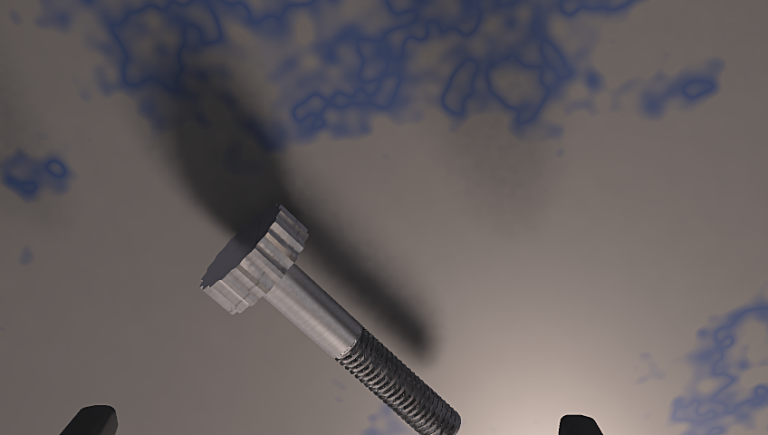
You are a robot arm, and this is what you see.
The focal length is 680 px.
the bolt located at (319, 315) distance from fingertips: 0.7 in
TCP to the spot at (10, 149) along tool axis: 0.8 in
the spot at (289, 17) from gripper fingertips: 2.6 in
the spot at (10, 149) offset from gripper (L/R): left by 2.2 in
the spot at (571, 318) separation from fingertips: 1.9 in
hand-cam up/down offset from the gripper's centerline to the spot at (10, 149): up by 1.6 in
